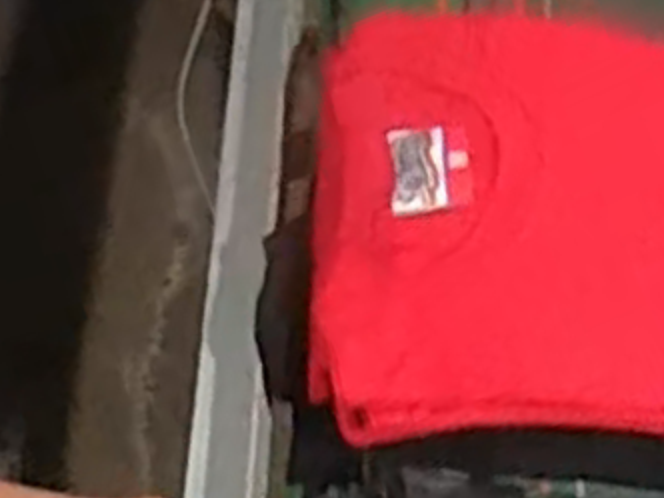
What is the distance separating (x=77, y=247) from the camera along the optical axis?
6.514 ft

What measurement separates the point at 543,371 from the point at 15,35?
5.178 ft

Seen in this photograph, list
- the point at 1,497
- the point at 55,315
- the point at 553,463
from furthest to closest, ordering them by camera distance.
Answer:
the point at 55,315
the point at 553,463
the point at 1,497

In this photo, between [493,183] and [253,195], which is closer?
[493,183]

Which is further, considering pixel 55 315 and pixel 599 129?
pixel 55 315

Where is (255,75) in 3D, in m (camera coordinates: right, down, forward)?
(-0.044, -0.101, 0.769)

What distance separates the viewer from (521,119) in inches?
25.20

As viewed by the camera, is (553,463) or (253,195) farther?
(253,195)

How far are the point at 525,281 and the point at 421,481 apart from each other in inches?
4.07

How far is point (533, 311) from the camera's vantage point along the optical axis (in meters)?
0.590

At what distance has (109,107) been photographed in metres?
1.966

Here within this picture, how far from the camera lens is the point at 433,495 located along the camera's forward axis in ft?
2.016

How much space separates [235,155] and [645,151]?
0.240 m

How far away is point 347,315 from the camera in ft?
2.023

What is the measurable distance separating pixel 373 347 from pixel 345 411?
31mm

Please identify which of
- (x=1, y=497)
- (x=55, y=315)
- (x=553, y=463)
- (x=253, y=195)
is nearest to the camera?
(x=1, y=497)

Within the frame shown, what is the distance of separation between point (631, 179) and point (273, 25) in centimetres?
24.6

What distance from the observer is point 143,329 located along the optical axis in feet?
5.380

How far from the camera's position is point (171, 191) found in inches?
68.47

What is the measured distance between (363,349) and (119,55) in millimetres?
1488

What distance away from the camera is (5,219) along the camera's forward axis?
1919 millimetres

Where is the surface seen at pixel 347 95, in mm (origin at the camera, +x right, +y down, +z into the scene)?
(8, -78, 671)

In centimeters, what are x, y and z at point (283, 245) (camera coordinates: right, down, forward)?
(-2.5, -0.2, 68.1)
